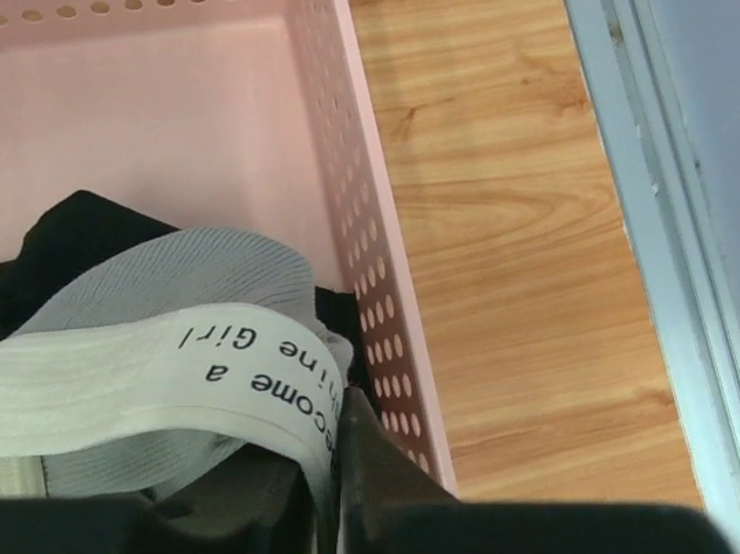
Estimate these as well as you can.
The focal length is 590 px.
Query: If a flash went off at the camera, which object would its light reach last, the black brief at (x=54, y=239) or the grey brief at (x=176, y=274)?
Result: The black brief.
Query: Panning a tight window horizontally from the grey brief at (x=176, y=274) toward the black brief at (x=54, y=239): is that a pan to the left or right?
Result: Left.
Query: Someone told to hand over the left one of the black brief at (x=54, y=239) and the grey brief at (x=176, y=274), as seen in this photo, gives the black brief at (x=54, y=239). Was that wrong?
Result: No.
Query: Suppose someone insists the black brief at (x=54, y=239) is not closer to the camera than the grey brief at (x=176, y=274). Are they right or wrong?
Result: Right.
